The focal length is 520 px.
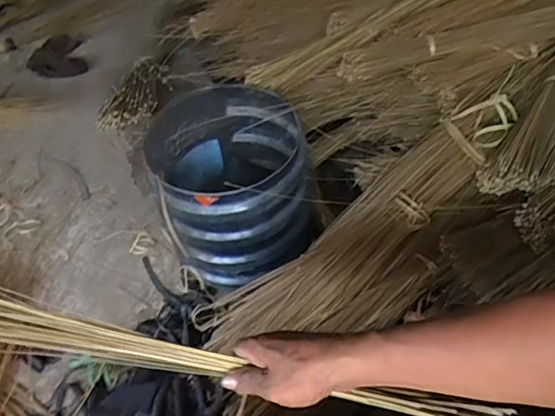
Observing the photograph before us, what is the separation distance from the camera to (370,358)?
44.1 centimetres

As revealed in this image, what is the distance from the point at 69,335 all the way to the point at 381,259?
1.455 feet

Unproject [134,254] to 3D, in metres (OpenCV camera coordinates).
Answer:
(-0.282, 0.091, 1.031)

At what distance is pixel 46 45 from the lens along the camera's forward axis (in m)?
1.512

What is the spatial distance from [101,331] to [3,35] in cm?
134.7

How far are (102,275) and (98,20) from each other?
3.194 feet

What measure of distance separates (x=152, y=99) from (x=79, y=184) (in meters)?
0.298

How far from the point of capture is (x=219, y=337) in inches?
32.72

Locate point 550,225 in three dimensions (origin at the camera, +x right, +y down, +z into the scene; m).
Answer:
(0.350, 0.022, 0.672)

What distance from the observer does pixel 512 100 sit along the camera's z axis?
809mm

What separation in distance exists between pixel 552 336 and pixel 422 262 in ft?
1.222

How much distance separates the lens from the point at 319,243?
2.784ft

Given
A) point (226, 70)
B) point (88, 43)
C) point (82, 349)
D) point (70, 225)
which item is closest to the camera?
point (82, 349)

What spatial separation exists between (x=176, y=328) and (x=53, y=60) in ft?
3.245

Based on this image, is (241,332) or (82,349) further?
(241,332)

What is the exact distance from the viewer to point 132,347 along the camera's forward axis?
552 millimetres

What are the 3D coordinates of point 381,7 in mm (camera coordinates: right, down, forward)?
(178, -343, 893)

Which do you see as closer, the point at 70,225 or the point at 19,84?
the point at 70,225

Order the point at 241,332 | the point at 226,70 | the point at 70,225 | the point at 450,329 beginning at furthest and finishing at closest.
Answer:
the point at 70,225, the point at 226,70, the point at 241,332, the point at 450,329

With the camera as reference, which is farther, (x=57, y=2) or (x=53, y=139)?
(x=57, y=2)

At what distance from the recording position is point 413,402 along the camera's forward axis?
1.575 feet

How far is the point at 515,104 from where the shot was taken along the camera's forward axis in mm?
800

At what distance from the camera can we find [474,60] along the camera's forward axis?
829 millimetres
